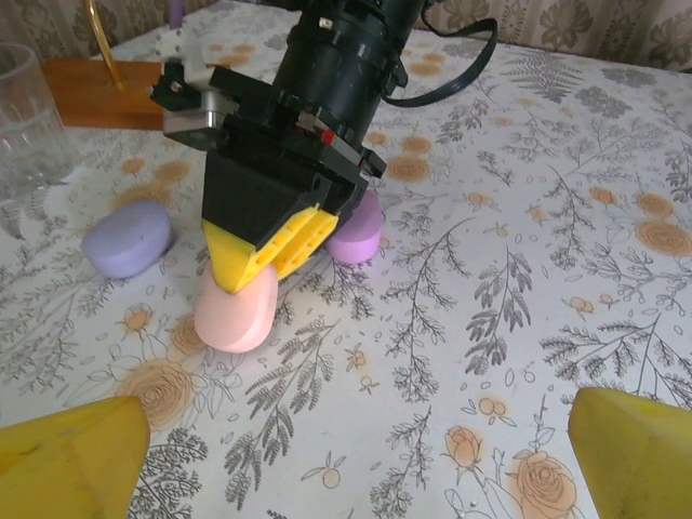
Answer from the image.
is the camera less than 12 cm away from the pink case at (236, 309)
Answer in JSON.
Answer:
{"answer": false}
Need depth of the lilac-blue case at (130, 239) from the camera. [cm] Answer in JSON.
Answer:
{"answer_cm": 26.7}
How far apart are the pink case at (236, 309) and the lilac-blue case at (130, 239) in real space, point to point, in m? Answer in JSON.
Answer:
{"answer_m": 0.099}
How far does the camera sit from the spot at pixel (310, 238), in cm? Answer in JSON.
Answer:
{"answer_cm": 24.1}
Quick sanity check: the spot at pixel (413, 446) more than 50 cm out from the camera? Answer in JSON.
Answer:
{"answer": false}
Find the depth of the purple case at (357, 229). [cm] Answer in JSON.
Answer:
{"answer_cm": 27.5}
